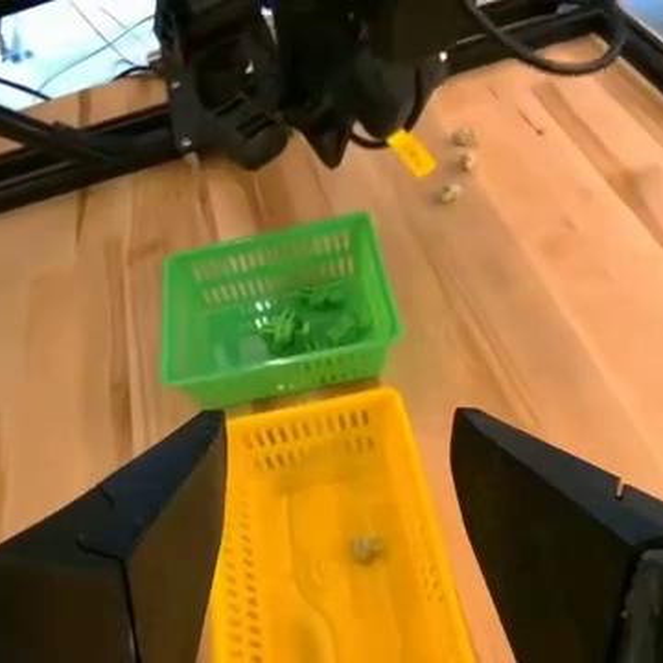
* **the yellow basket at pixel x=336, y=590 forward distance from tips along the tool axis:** 16.4 centimeters
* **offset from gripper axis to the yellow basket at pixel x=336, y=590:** 1.4 centimeters to the right, then 19.6 centimeters down
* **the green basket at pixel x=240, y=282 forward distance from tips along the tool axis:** 33.8 centimeters
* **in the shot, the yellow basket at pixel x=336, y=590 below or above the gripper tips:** below
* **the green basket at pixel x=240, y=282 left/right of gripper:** left
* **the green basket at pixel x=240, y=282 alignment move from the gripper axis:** 5.0 centimeters to the left, then 6.8 centimeters down
